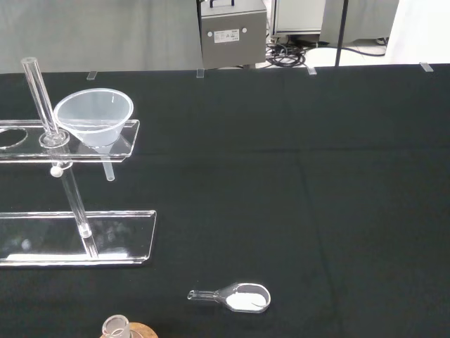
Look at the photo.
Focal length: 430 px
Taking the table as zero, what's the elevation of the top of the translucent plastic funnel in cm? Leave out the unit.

23.0

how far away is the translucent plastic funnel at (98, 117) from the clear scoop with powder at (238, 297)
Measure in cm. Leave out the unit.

29.2

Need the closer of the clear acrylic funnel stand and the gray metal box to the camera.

clear acrylic funnel stand

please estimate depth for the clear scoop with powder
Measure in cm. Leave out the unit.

56.4

